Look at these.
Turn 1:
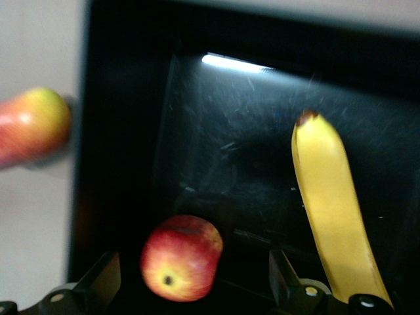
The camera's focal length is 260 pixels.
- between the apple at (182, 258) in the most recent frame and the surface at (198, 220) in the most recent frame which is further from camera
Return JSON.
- {"result": "surface at (198, 220) in the most recent frame"}
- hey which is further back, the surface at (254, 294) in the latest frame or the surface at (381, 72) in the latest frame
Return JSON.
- {"result": "surface at (254, 294) in the latest frame"}
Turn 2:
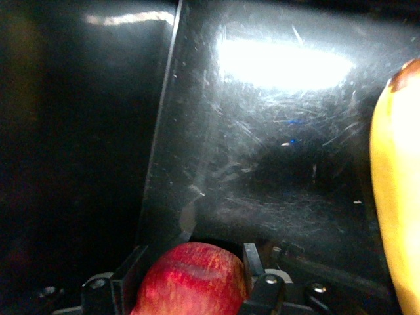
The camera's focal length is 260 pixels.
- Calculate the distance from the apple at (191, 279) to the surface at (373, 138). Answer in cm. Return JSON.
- {"result_cm": 11.0}
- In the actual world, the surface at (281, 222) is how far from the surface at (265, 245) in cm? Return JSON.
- {"result_cm": 2.0}
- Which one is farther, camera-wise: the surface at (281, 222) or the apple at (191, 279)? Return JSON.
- {"result": "surface at (281, 222)"}
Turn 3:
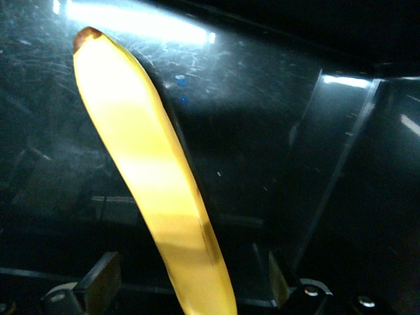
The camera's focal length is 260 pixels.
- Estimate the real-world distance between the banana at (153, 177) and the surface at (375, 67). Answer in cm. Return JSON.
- {"result_cm": 16.7}
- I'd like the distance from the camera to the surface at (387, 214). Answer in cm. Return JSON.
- {"result_cm": 16.3}
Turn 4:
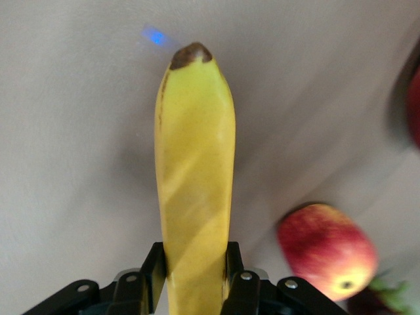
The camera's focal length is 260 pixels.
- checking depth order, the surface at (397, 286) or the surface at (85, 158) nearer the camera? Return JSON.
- {"result": "surface at (85, 158)"}
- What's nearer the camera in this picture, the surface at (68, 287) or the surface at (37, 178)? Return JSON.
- {"result": "surface at (68, 287)"}
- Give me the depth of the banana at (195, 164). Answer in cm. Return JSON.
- {"result_cm": 12.0}
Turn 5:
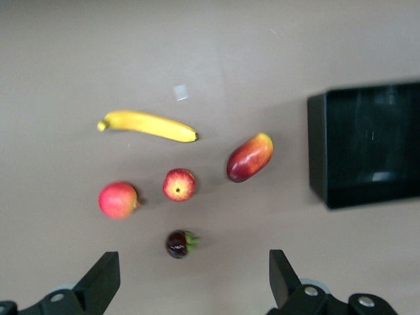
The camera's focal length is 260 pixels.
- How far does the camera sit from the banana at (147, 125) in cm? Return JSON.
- {"result_cm": 51.2}
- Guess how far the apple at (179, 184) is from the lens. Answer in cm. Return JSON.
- {"result_cm": 51.9}
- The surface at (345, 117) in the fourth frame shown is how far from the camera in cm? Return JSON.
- {"result_cm": 19.6}
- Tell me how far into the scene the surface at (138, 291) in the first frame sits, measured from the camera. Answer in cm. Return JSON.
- {"result_cm": 23.6}
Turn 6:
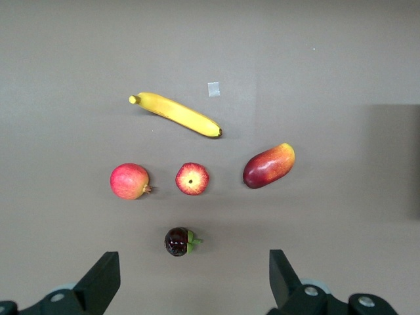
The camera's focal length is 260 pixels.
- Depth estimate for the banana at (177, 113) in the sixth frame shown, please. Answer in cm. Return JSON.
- {"result_cm": 52.0}
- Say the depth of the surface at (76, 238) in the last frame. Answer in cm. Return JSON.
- {"result_cm": 59.9}
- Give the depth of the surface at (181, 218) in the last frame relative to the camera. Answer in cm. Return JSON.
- {"result_cm": 58.3}
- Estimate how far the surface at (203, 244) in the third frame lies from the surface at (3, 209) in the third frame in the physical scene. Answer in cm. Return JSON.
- {"result_cm": 15.1}
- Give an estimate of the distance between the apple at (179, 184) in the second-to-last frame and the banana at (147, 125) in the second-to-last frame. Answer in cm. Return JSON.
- {"result_cm": 13.5}
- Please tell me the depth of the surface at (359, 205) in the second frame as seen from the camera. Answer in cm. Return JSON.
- {"result_cm": 14.4}
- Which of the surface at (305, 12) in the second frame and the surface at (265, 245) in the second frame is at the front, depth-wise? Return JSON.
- {"result": "surface at (305, 12) in the second frame"}
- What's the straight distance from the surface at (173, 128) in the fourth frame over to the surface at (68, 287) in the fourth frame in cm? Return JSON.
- {"result_cm": 8.3}
